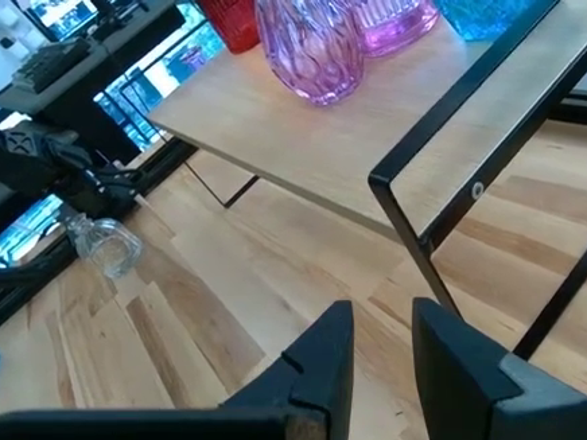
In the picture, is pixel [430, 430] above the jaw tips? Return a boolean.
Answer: False.
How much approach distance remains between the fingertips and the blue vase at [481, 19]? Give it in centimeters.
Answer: Around 16.2 centimeters forward.
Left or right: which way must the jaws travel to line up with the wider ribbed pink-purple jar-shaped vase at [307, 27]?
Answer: It's left for the wider ribbed pink-purple jar-shaped vase at [307, 27].
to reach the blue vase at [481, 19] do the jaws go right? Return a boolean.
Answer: true
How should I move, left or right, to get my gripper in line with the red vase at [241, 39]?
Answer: From what I can see, left.
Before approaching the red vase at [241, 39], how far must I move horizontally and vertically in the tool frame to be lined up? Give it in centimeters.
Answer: The in-plane displacement from the gripper axis to the red vase at [241, 39] amounts to 11.2 centimeters left and 9.4 centimeters up.
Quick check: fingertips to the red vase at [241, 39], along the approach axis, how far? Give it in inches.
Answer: About 15.3 inches, forward only.
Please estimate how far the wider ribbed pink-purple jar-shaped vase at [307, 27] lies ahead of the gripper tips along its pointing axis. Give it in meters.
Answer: 0.173 meters ahead.
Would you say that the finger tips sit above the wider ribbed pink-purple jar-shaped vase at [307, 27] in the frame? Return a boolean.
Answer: False.
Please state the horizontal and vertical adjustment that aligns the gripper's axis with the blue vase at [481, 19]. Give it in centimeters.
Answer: To center the blue vase at [481, 19] on the tool axis, the gripper moves 6.3 centimeters right and 8.6 centimeters up.
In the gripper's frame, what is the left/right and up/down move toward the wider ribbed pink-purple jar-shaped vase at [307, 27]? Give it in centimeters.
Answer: The sideways and vertical offset from the gripper's axis to the wider ribbed pink-purple jar-shaped vase at [307, 27] is 3.0 centimeters left and 8.3 centimeters up.
